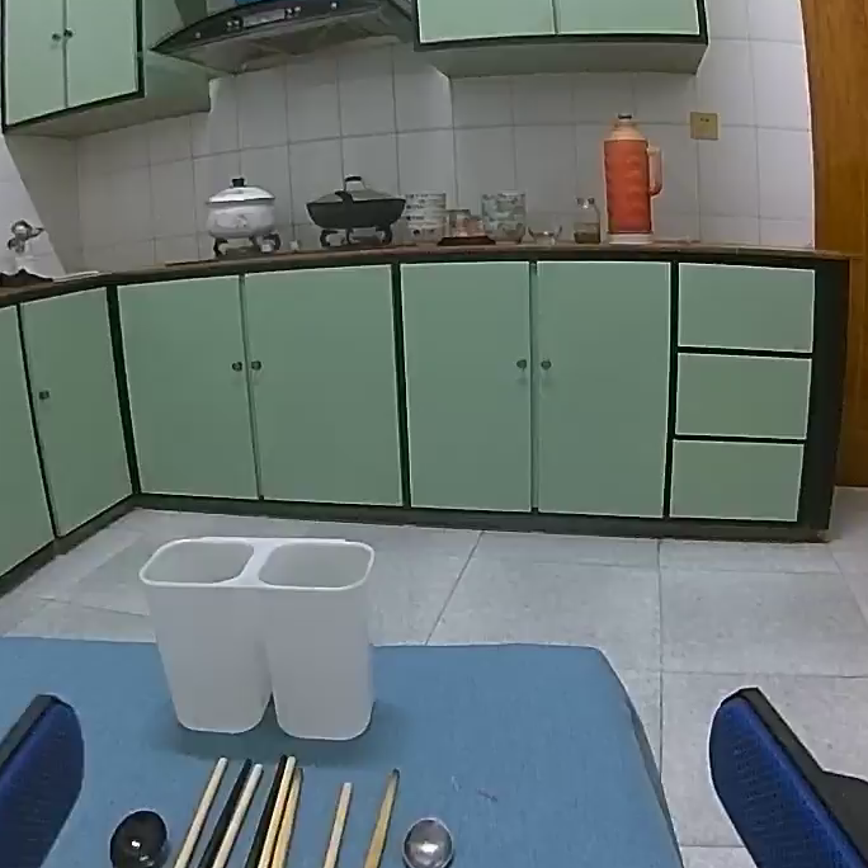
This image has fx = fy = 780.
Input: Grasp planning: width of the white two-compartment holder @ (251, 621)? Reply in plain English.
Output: 13.8 centimetres wide.
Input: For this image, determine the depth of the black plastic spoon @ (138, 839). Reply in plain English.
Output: The camera is 40.1 centimetres from the black plastic spoon @ (138, 839).
